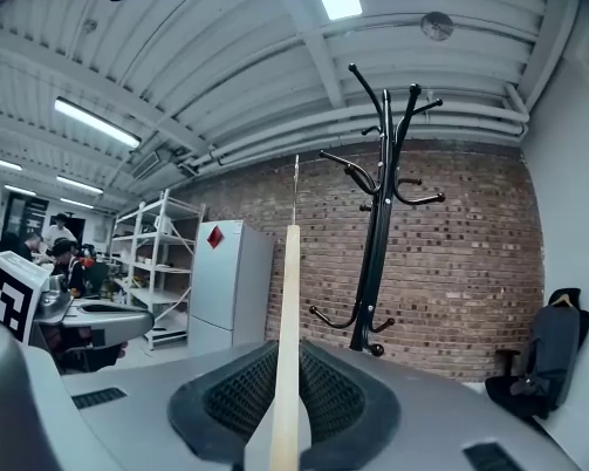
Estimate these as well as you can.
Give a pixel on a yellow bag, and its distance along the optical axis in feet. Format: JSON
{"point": null, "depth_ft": null}

